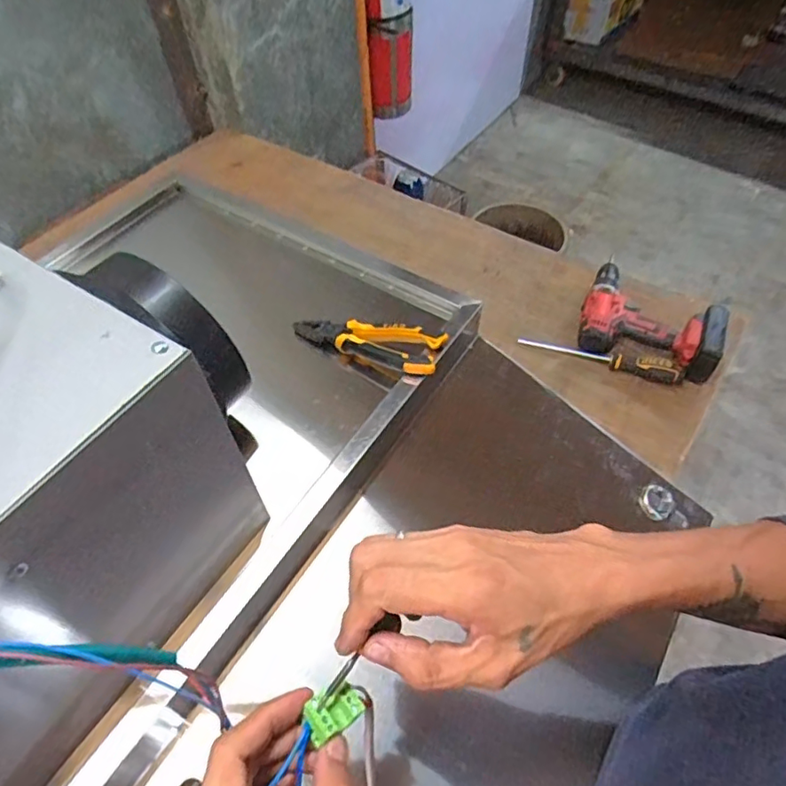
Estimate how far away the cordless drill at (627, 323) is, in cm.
89.5
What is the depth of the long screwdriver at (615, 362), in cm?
87.6
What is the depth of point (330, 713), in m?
0.29
